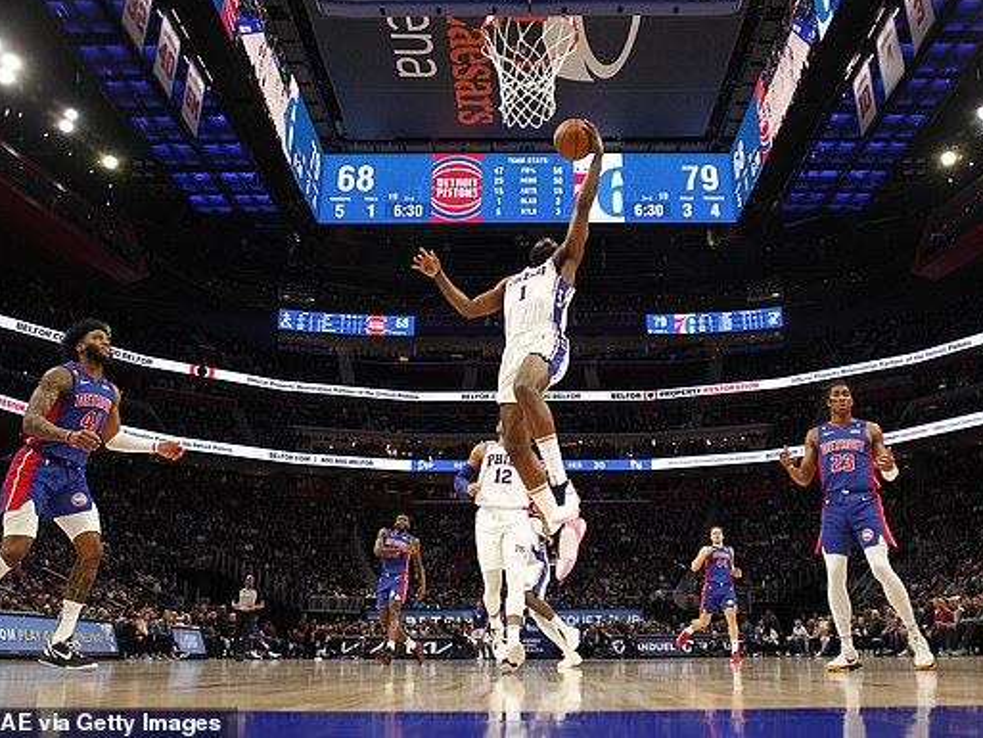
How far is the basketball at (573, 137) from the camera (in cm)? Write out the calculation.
Edges: (573, 118), (573, 161)
Physical size ≈ 25.6 cm
Size in the image = 161 − 118 = 43 px
Focal length ≈ 940 px
Distance from the camera = focal length × physical size / size in the image = 940 × 25.6 / 43 = 559.6 cm
